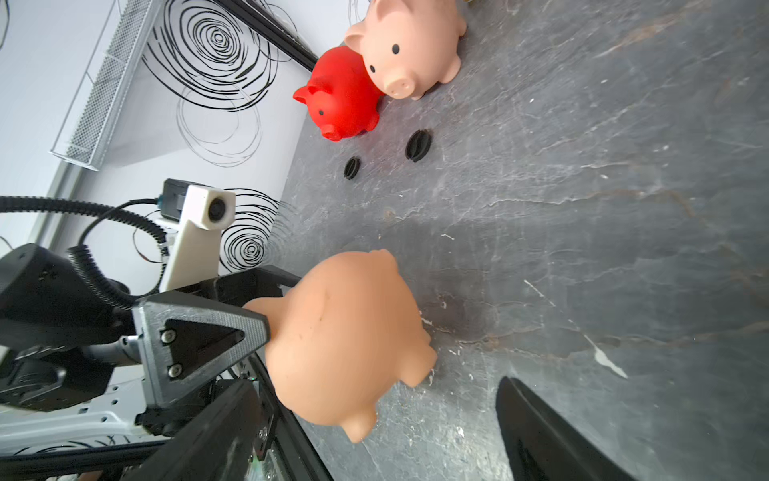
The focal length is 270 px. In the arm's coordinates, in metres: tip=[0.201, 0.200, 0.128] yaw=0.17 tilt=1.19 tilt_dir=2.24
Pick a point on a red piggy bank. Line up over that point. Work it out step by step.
Red piggy bank: pixel (340, 94)
Going straight down, the gripper lands at: (531, 395)
Error right in the picture ≈ -0.132 m
Error up in the picture ≈ 0.332 m
Picture right, in the arm's axes = (cos(yaw), sin(yaw)) = (cos(0.17), sin(0.17)) = (0.986, 0.169)
Picture up, in the arm's axes = (-sin(yaw), cos(yaw)) = (-0.169, 0.986)
Move = error right × picture right + error up × picture up = -0.132 × (0.986, 0.169) + 0.332 × (-0.169, 0.986) = (-0.186, 0.305) m
Goal = tip + move = (0.201, 0.200) + (-0.186, 0.305) = (0.015, 0.505) m
Length of the move = √((-0.186)² + 0.305²) = 0.357 m
Lined up already (within 0.02 m)? 0.357 ≥ 0.02, so no
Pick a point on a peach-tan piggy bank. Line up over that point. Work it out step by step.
Peach-tan piggy bank: pixel (348, 343)
Going straight down, the gripper lands at: (531, 395)
Error right in the picture ≈ -0.056 m
Error up in the picture ≈ 0.024 m
Picture right, in the arm's axes = (cos(yaw), sin(yaw)) = (cos(0.17), sin(0.17)) = (0.986, 0.169)
Picture up, in the arm's axes = (-sin(yaw), cos(yaw)) = (-0.169, 0.986)
Move = error right × picture right + error up × picture up = -0.056 × (0.986, 0.169) + 0.024 × (-0.169, 0.986) = (-0.059, 0.014) m
Goal = tip + move = (0.201, 0.200) + (-0.059, 0.014) = (0.142, 0.214) m
Length of the move = √((-0.059)² + 0.014²) = 0.061 m
Lined up already (within 0.02 m)? 0.061 ≥ 0.02, so no
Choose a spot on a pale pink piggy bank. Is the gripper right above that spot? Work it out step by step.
Pale pink piggy bank: pixel (407, 35)
Going straight down, the gripper lands at: (531, 395)
Error right in the picture ≈ -0.008 m
Error up in the picture ≈ 0.278 m
Picture right, in the arm's axes = (cos(yaw), sin(yaw)) = (cos(0.17), sin(0.17)) = (0.986, 0.169)
Picture up, in the arm's axes = (-sin(yaw), cos(yaw)) = (-0.169, 0.986)
Move = error right × picture right + error up × picture up = -0.008 × (0.986, 0.169) + 0.278 × (-0.169, 0.986) = (-0.055, 0.273) m
Goal = tip + move = (0.201, 0.200) + (-0.055, 0.273) = (0.146, 0.473) m
Length of the move = √((-0.055)² + 0.273²) = 0.278 m
Lined up (within 0.02 m)? 0.278 ≥ 0.02, so no
